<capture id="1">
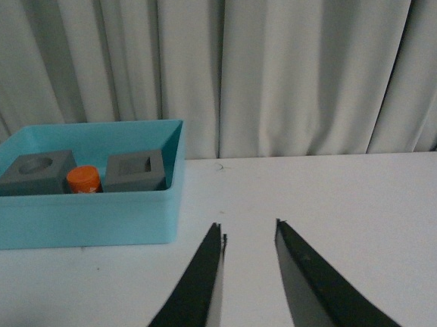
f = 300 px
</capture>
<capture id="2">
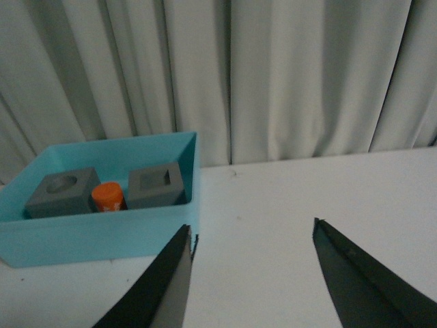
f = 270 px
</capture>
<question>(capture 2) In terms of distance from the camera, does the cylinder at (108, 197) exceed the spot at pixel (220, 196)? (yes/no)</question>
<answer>No.</answer>
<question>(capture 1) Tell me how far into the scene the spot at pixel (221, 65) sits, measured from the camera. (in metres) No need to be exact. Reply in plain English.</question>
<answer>Around 0.55 metres.</answer>
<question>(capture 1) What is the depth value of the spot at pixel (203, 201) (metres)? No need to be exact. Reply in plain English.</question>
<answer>The spot at pixel (203, 201) sits about 0.54 metres away.</answer>
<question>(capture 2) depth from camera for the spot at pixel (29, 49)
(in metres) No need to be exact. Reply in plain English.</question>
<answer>I'd estimate 0.47 metres.</answer>
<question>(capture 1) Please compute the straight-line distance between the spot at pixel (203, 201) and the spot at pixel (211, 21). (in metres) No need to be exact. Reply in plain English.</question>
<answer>That's roughly 0.31 metres.</answer>
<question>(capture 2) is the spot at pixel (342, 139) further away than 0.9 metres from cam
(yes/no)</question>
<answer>No.</answer>
